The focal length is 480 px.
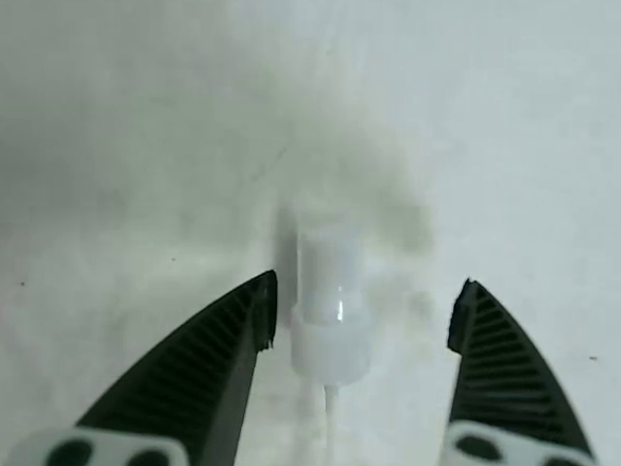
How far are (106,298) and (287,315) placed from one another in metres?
0.06

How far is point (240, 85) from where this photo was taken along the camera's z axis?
134 mm

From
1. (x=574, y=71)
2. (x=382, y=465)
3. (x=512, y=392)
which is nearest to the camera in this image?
(x=512, y=392)

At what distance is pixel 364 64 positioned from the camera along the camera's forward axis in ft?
0.43

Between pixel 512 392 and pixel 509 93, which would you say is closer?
pixel 512 392

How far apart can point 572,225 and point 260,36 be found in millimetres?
107

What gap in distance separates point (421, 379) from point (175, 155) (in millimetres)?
108

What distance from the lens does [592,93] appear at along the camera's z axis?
0.439 ft

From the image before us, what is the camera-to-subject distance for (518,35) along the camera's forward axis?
0.426ft

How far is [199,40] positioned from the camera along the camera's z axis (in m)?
0.13

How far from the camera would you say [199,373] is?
0.318 feet

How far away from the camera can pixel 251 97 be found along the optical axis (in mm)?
135

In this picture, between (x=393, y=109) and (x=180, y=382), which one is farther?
(x=393, y=109)

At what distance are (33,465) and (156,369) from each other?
2.8 centimetres

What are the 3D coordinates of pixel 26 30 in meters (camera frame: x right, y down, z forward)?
(-0.077, -0.055, 0.131)

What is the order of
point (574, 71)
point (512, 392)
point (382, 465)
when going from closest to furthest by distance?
1. point (512, 392)
2. point (574, 71)
3. point (382, 465)

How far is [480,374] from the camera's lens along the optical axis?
9.3 cm

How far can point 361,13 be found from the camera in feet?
0.42

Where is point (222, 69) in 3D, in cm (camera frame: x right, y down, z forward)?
(-2.4, -4.5, 13.3)

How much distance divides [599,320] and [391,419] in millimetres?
76

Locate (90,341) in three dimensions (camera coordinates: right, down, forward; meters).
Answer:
(-0.073, 0.036, 0.160)

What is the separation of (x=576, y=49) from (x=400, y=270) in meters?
0.08

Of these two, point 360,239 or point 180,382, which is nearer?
point 180,382
